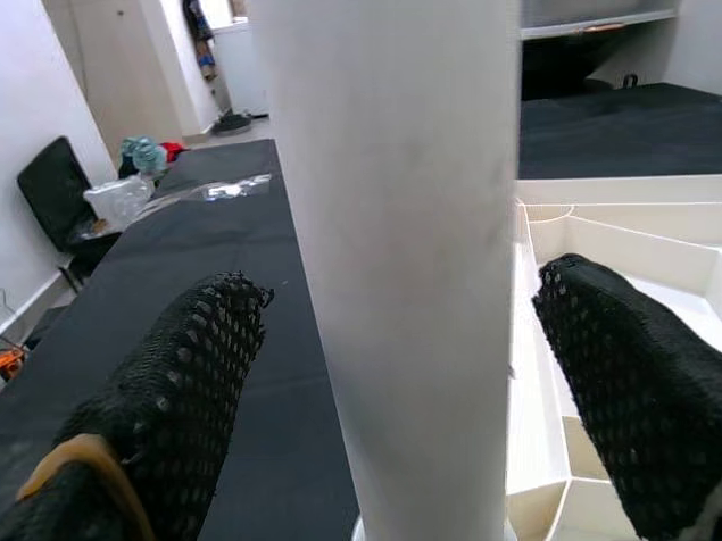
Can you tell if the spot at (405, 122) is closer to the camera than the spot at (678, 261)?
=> Yes
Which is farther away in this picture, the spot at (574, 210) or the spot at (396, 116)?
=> The spot at (574, 210)
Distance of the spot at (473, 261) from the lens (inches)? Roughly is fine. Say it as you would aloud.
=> Three inches
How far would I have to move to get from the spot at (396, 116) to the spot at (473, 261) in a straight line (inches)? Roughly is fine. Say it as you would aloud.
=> One inch
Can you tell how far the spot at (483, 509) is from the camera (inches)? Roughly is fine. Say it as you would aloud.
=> Four inches
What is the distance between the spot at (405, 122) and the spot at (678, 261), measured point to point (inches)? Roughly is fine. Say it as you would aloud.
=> Twelve inches
